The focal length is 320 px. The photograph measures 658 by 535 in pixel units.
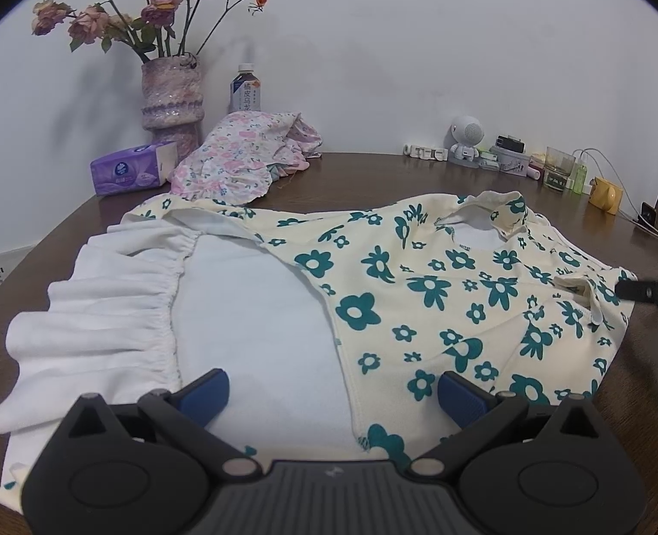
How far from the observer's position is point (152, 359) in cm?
15.7

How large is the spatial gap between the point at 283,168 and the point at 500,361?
0.428 meters

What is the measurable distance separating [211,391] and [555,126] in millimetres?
1131

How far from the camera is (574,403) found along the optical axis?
68mm

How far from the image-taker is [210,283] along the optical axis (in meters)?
0.230

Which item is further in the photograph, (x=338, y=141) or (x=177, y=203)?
(x=338, y=141)

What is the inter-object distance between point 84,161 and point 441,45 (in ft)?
3.055

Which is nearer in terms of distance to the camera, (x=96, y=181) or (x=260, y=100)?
(x=96, y=181)

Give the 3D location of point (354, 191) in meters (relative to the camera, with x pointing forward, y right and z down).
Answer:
(0.447, 0.035, -0.108)

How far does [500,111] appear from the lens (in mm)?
738

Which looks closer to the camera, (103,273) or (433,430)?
(433,430)

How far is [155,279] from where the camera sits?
0.722 ft

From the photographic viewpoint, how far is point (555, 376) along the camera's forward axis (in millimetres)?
153

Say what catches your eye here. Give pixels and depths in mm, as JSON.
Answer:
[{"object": "floral dress", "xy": [442, 297], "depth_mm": 210}]

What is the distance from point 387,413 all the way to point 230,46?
0.752m

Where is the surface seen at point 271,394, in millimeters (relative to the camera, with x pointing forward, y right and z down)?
(150, -29, 63)

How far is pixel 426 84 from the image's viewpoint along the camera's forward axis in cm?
68.5

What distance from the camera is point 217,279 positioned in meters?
0.235
